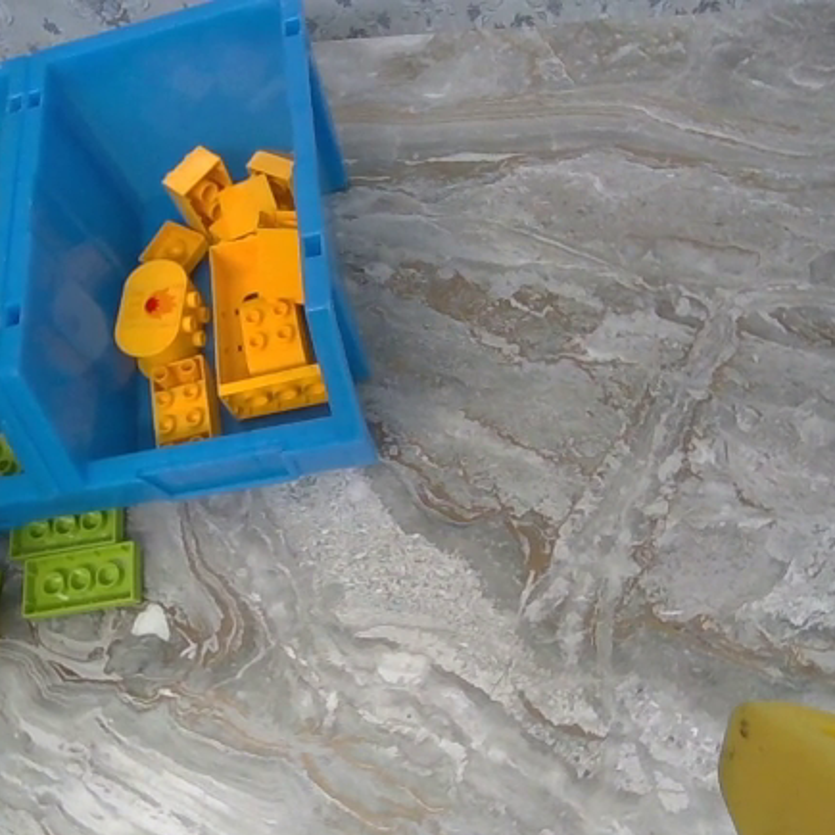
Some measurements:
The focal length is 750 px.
Which way should the green brick seen at 95,576 slide to get farther from the centre of the photo, left or right?
A) left
B) right
A
If the hand sits mid-frame, which side of it, left or right, has less room to spare because of the green brick seen at 95,576?
A) left
B) right
A
